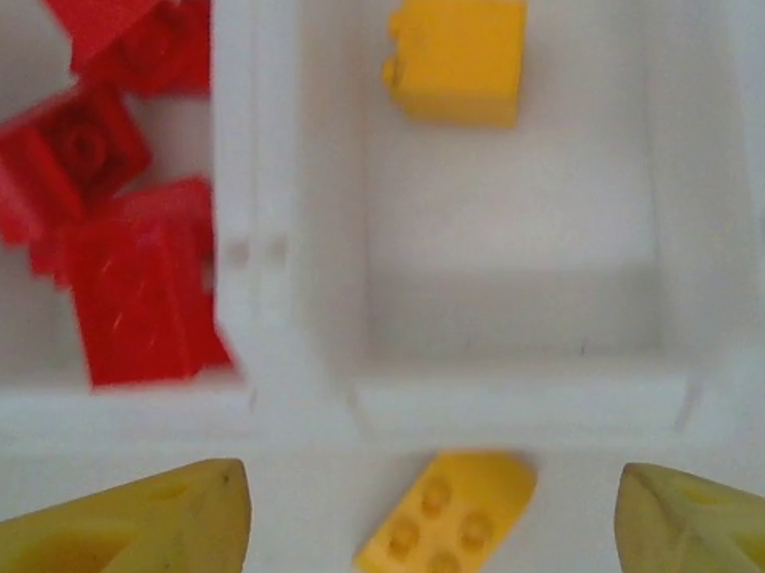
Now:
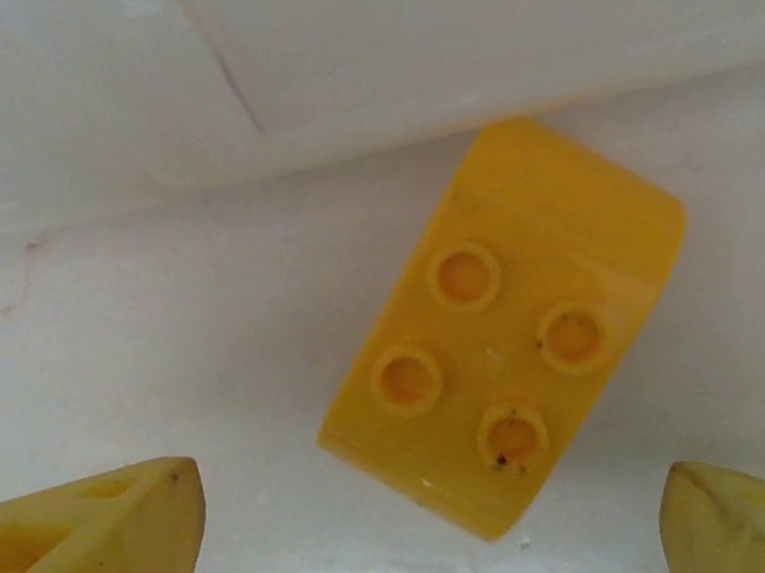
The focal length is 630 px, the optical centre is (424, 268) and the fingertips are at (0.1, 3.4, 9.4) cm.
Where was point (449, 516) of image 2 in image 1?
out of view
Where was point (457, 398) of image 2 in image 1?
[421, 555]
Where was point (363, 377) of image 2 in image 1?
[379, 544]
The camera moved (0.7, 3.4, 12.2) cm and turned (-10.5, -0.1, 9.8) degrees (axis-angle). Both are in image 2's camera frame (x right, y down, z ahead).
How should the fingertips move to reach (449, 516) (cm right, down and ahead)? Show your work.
Same point in image 1: out of view, so can't triangulate
Depth by eye ≈ 9.2 cm
Right of the camera = (x - centre x) * depth / focal length = (449 - 424) * 9.2 / 630 = 0.4 cm
Down from the camera = (y - centre y) * depth / focal length = (516 - 268) * 9.2 / 630 = 3.6 cm
From the fingertips = (right, down, depth) - fingertips = (0.4, 3.6, 9.2) - (0.1, 3.4, 9.4) = (0.3, 0.2, -0.2) cm
Between the fingers? yes
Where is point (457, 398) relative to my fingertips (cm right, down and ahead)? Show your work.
Same point in image 1: (421, 555)
Lens distortion: small, but the shift is too small to rely on once the turn is undone
Depth by eye ≈ 8.7 cm
Right of the camera = (x - centre x) * depth / focal length = (457 - 424) * 8.7 / 630 = 0.5 cm
Down from the camera = (y - centre y) * depth / focal length = (398 - 268) * 8.7 / 630 = 1.8 cm
From the fingertips = (right, down, depth) - fingertips = (0.5, 1.8, 8.7) - (0.1, 3.4, 9.4) = (0.4, -1.6, -0.7) cm
Between the fingers? maybe
